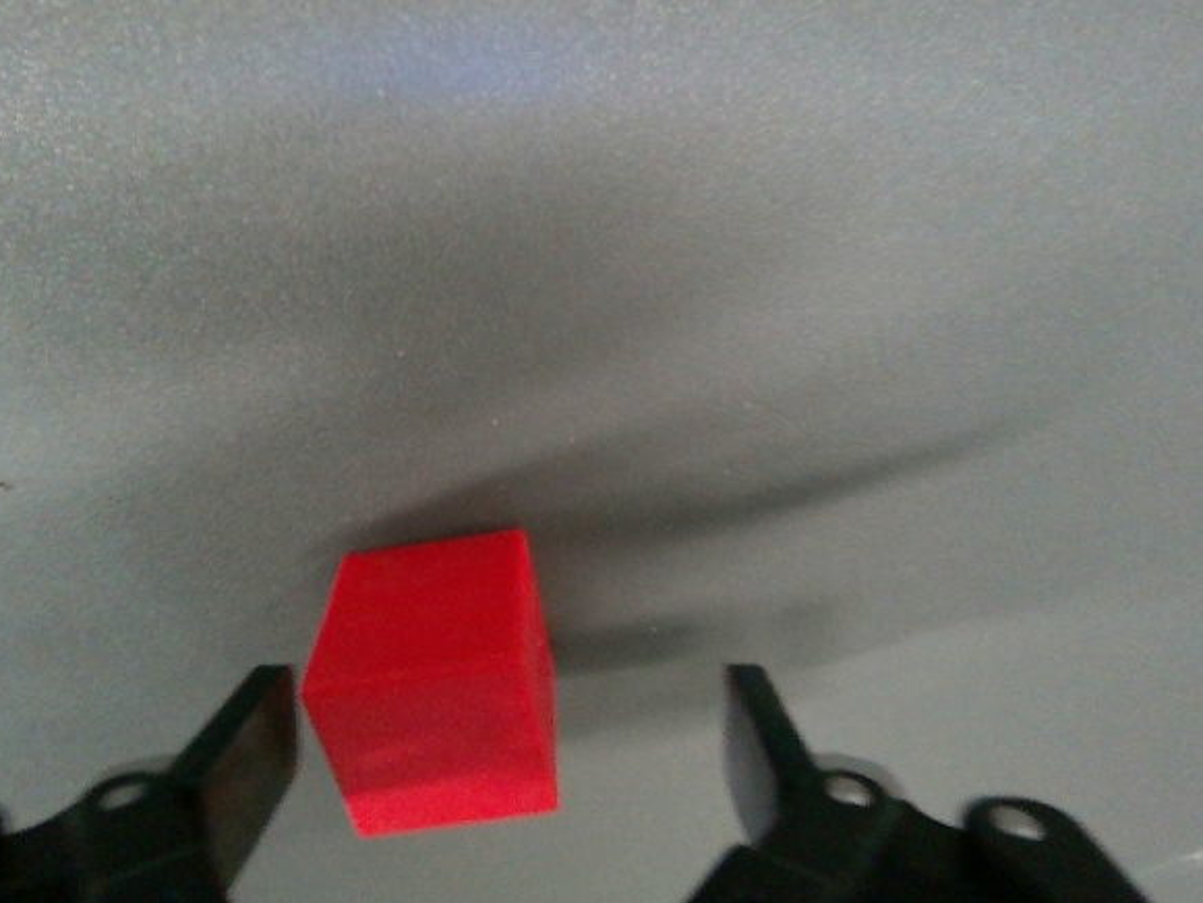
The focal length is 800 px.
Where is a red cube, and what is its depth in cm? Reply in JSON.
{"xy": [427, 688], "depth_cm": 12.1}
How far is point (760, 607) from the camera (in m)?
0.164
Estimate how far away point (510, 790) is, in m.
0.130
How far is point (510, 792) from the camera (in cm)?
13.1
